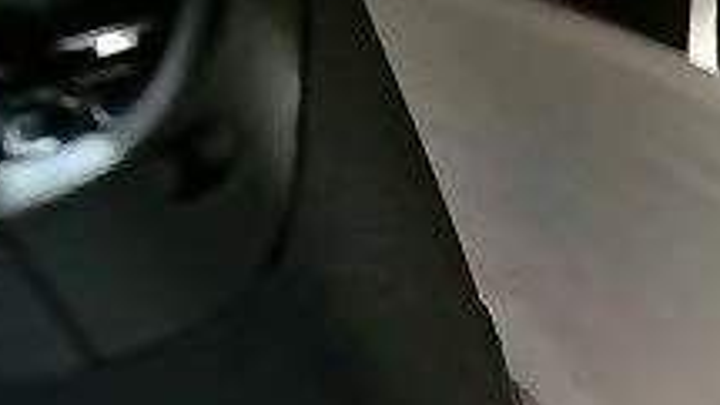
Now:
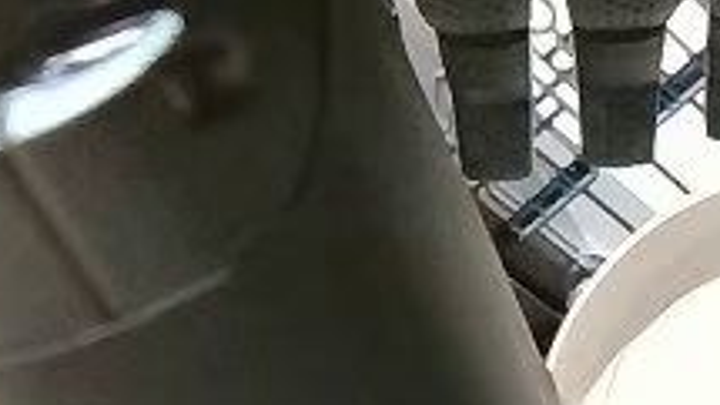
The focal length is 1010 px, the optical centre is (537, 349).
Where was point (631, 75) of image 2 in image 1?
moved
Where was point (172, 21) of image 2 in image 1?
moved
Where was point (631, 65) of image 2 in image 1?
moved
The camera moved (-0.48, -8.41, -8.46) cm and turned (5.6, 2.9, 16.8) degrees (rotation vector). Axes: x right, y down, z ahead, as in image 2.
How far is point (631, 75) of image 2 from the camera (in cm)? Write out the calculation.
Same point in image 1: it moved, so can't triangulate
Depth ≈ 15.5 cm
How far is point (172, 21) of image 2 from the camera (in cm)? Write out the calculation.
Same point in image 1: it moved, so can't triangulate
Depth ≈ 5.4 cm
